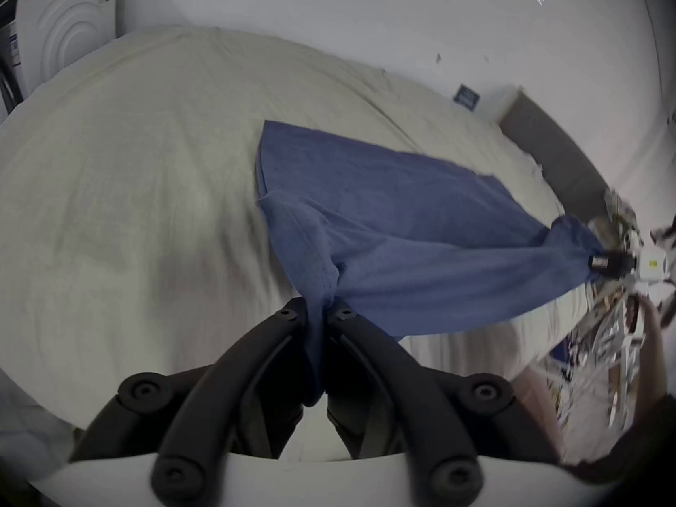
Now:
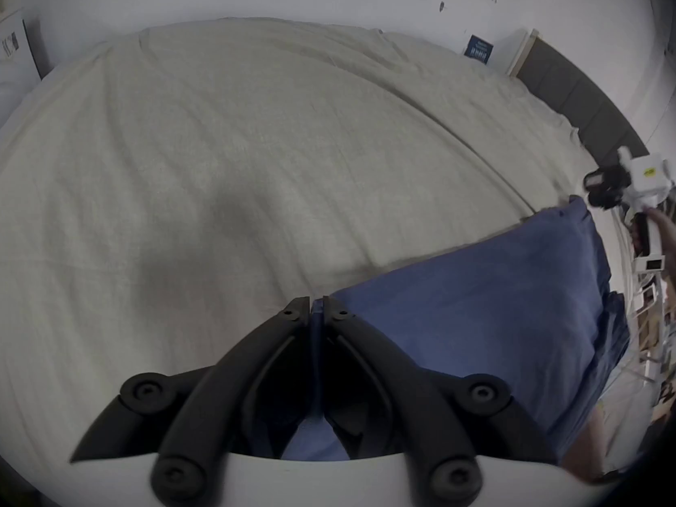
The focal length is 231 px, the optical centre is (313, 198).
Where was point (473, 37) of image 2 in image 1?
[462, 86]
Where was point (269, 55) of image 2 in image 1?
[302, 70]
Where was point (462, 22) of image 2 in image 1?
[455, 73]
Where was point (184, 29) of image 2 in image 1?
[247, 37]
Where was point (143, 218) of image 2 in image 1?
[235, 114]
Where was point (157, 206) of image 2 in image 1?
[242, 111]
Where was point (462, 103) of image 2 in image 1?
[418, 120]
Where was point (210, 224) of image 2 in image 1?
[266, 122]
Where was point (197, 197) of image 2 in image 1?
[261, 113]
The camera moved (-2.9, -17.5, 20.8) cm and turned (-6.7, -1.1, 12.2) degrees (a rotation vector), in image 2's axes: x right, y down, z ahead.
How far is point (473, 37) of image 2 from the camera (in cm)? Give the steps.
Same point in image 1: (462, 86)
Lens distortion: too large to triangulate
Depth: about 70.8 cm
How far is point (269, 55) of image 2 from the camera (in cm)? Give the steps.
Same point in image 1: (302, 70)
Lens distortion: too large to triangulate
Depth: about 33.5 cm
